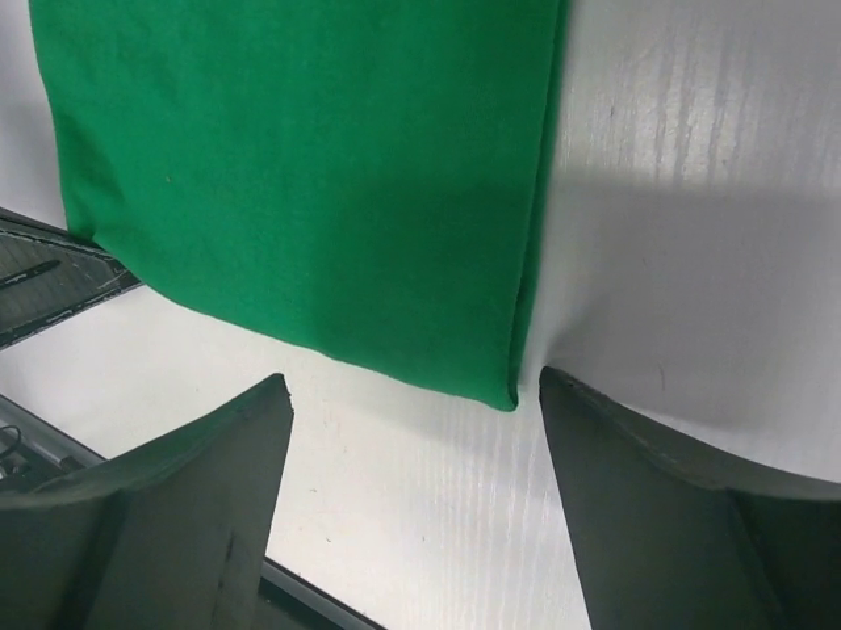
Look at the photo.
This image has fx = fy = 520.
Q: How far should you strafe to line up with the green cloth @ x=313, y=169?
A: 3 cm left
Q: How far away from the viewer does the green cloth @ x=313, y=169 sit?
A: About 16 cm
